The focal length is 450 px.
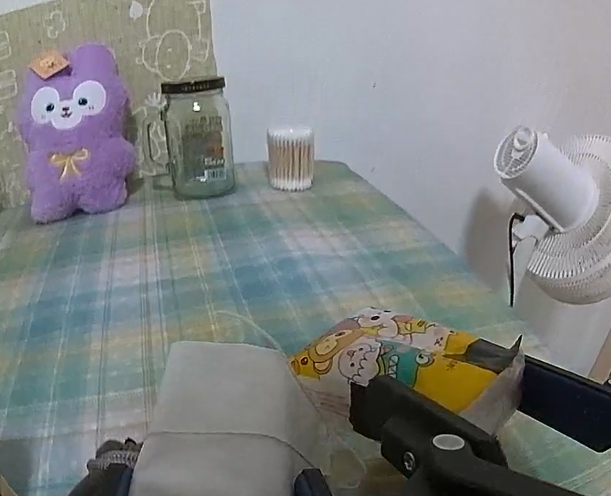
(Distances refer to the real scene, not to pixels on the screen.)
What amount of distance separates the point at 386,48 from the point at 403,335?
58.9 centimetres

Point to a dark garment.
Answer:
(97, 471)

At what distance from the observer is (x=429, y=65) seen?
653 mm

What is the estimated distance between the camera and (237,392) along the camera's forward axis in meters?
0.121

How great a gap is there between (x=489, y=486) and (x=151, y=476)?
7.8 cm

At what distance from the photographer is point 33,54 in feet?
1.547

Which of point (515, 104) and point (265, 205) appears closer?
point (265, 205)

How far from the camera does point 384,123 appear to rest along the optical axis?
674mm

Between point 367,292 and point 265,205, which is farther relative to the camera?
point 265,205

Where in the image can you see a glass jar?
(199, 137)

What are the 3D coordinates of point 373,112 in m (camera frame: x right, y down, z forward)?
(0.108, -0.210, 0.660)

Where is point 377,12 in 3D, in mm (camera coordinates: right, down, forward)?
(121, -353, 595)

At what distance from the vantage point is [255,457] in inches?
4.12

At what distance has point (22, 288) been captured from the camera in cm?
33.7

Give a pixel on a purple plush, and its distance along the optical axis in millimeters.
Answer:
(75, 133), 448 millimeters

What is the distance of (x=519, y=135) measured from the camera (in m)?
0.605

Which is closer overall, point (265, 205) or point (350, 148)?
point (265, 205)

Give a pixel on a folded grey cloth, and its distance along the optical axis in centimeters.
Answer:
(221,435), 10.8 centimeters

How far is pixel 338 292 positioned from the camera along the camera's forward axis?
13.13 inches

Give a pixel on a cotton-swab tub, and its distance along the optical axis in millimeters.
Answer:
(290, 159), 525 millimeters

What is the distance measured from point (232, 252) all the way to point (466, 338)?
0.907 ft
